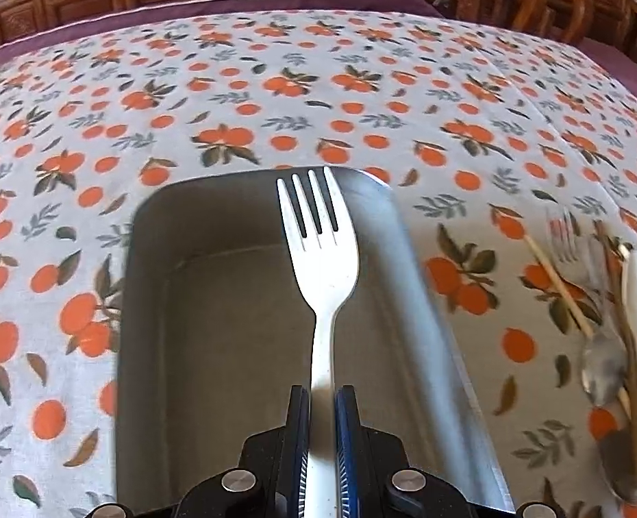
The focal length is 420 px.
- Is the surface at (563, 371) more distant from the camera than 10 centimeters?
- Yes
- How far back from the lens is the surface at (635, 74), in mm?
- 900 millimeters
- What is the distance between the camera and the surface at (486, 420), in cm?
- 17.9 centimeters
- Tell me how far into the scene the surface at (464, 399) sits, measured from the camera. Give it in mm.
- 133 millimeters
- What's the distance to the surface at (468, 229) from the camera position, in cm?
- 26.1 centimeters
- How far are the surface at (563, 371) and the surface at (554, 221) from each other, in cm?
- 12.5 centimeters
